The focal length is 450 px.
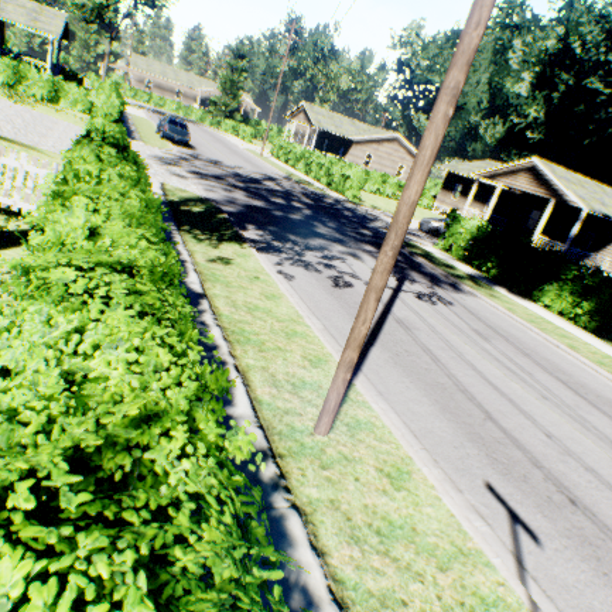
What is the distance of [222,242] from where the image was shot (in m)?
12.8

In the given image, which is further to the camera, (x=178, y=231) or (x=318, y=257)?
(x=318, y=257)

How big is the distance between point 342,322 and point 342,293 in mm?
2157

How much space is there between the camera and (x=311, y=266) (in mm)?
13741

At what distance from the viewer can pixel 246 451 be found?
2416 millimetres

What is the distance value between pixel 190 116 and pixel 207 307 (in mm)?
69746

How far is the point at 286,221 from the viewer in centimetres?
1901

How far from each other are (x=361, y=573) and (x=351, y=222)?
21.1 meters

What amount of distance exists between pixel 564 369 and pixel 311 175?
32102 mm

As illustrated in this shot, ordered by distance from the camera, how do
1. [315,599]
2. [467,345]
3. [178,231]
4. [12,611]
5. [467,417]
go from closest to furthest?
[12,611], [315,599], [467,417], [467,345], [178,231]

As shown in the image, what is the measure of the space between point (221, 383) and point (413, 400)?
18.6ft

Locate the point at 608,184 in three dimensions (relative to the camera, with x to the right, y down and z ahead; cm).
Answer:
(3958, -1586, 5855)

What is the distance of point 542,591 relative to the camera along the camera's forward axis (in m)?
4.68

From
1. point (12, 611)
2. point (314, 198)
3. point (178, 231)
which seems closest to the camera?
point (12, 611)

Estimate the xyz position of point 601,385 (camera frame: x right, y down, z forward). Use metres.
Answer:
(7.73, 2.07, 11.62)

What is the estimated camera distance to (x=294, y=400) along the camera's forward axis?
644 centimetres

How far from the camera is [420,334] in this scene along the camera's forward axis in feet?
36.1

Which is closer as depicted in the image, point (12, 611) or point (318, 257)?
point (12, 611)

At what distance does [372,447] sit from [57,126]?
2326 cm

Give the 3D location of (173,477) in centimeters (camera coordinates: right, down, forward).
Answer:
(-63, 82, 217)

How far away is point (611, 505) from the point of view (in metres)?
6.54

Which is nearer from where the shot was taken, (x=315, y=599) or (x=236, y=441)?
(x=236, y=441)

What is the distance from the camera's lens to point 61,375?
257cm
